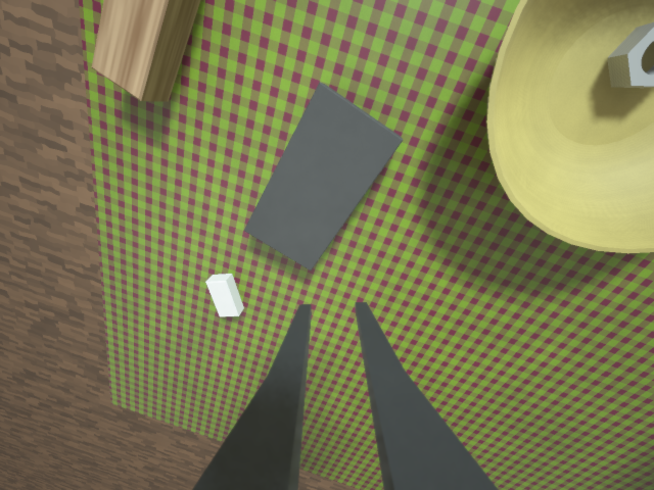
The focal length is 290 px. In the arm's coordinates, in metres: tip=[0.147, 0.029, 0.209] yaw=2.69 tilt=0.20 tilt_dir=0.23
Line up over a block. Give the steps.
Block: pixel (225, 295)
Going straight down, the gripper lands at: (349, 229)
Gap right in the picture: about -0.129 m
Gap up in the picture: about -0.070 m
Picture right, in the arm's axes = (cos(yaw), sin(yaw)) = (cos(2.69), sin(2.69)) = (-0.900, 0.436)
Picture up, in the arm's axes = (-sin(yaw), cos(yaw)) = (-0.436, -0.900)
Move = gap right * picture right + gap up * picture up = -0.129 * (-0.900, 0.436) + (-0.070) * (-0.436, -0.900) = (0.147, 0.007) m
New position = tip + move = (0.147, 0.029) + (0.147, 0.007) = (0.294, 0.036) m
Length of the move = sqrt(0.147^2 + 0.007^2) = 0.147 m
Lined up to begin with (within 0.02 m)? 0.147 >= 0.02, so no
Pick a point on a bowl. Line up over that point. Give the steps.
Bowl: pixel (574, 124)
Going straight down, the gripper lands at: (349, 229)
Gap right in the picture: about 0.159 m
Gap up in the picture: about 0.085 m
Picture right, in the arm's axes = (cos(yaw), sin(yaw)) = (cos(2.69), sin(2.69)) = (-0.900, 0.436)
Picture up, in the arm's axes = (-sin(yaw), cos(yaw)) = (-0.436, -0.900)
Move = gap right * picture right + gap up * picture up = 0.159 * (-0.900, 0.436) + 0.085 * (-0.436, -0.900) = (-0.180, -0.007) m
New position = tip + move = (0.147, 0.029) + (-0.180, -0.007) = (-0.033, 0.022) m
Length of the move = sqrt((-0.180)^2 + (-0.007)^2) = 0.180 m
Lined up to begin with (within 0.02 m)? 0.180 >= 0.02, so no
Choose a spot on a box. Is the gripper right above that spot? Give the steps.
Box: pixel (321, 177)
Going straight down, the gripper lands at: (349, 229)
Gap right in the picture: about -0.019 m
Gap up in the picture: about 0.055 m
Picture right, in the arm's axes = (cos(yaw), sin(yaw)) = (cos(2.69), sin(2.69)) = (-0.900, 0.436)
Picture up, in the arm's axes = (-sin(yaw), cos(yaw)) = (-0.436, -0.900)
Move = gap right * picture right + gap up * picture up = -0.019 * (-0.900, 0.436) + 0.055 * (-0.436, -0.900) = (-0.007, -0.058) m
New position = tip + move = (0.147, 0.029) + (-0.007, -0.058) = (0.140, -0.029) m
Length of the move = sqrt((-0.007)^2 + (-0.058)^2) = 0.058 m
Lined up (within 0.02 m)? 0.058 >= 0.02, so no
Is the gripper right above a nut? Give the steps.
Nut: pixel (631, 58)
Going straight down, the gripper lands at: (349, 229)
Gap right in the picture: about 0.169 m
Gap up in the picture: about 0.122 m
Picture right, in the arm's axes = (cos(yaw), sin(yaw)) = (cos(2.69), sin(2.69)) = (-0.900, 0.436)
Picture up, in the arm's axes = (-sin(yaw), cos(yaw)) = (-0.436, -0.900)
Move = gap right * picture right + gap up * picture up = 0.169 * (-0.900, 0.436) + 0.122 * (-0.436, -0.900) = (-0.205, -0.036) m
New position = tip + move = (0.147, 0.029) + (-0.205, -0.036) = (-0.058, -0.007) m
Length of the move = sqrt((-0.205)^2 + (-0.036)^2) = 0.208 m
Lined up (within 0.02 m)? 0.208 >= 0.02, so no
